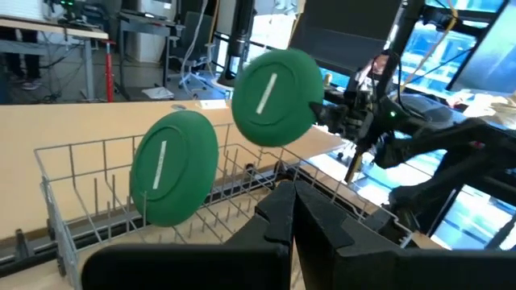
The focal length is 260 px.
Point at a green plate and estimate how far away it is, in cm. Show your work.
Pixel: (278, 85)
Endpoints: (277, 50), (277, 146)
Span in pixels = 146 − 50 = 96 px
Real span ≈ 22.6 cm
Distance = focal length × real span / span in pixels = 260 × 22.6 / 96 = 61.2 cm
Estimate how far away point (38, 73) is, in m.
2.711
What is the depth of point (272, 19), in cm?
358.8
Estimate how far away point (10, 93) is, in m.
2.253
